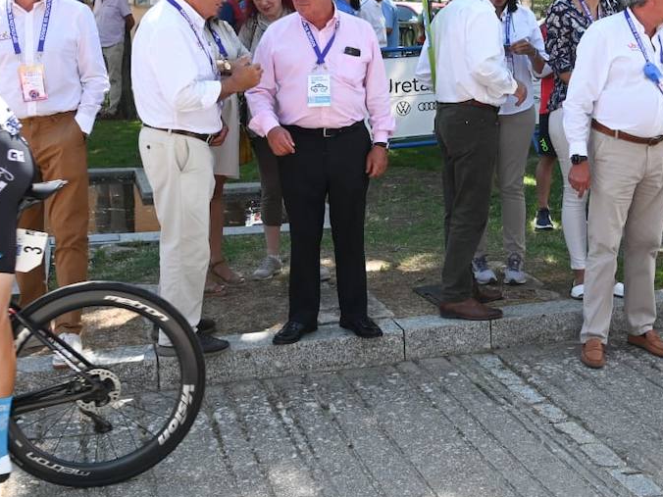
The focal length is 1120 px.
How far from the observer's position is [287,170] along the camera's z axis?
5929mm

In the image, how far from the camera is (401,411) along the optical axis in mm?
5422

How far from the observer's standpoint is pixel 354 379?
590cm

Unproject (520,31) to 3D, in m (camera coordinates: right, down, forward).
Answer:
(1.21, -1.39, 7.08)

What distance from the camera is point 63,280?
19.9 feet

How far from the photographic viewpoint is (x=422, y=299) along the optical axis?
22.5ft

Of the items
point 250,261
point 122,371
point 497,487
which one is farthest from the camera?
point 250,261

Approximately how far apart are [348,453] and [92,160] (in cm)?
844

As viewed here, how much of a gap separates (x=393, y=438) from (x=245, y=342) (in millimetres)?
1248

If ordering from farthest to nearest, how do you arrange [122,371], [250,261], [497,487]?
[250,261], [122,371], [497,487]

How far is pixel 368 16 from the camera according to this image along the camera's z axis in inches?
529

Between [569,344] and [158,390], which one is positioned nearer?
[158,390]

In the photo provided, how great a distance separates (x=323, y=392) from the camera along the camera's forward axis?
5.72 meters

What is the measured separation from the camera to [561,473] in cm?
465

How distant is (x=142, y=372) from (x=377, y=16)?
8844 mm

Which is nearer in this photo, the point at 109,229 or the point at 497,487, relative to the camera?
the point at 497,487

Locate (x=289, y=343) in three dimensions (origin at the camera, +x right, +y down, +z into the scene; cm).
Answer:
(-22, 50, 599)

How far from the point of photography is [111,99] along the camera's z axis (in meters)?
17.7

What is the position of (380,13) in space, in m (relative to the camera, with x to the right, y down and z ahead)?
(0.60, -2.90, 13.68)

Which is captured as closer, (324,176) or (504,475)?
(504,475)

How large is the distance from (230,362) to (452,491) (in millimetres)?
1736

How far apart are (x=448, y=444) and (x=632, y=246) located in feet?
5.95

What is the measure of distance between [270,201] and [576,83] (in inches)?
97.8
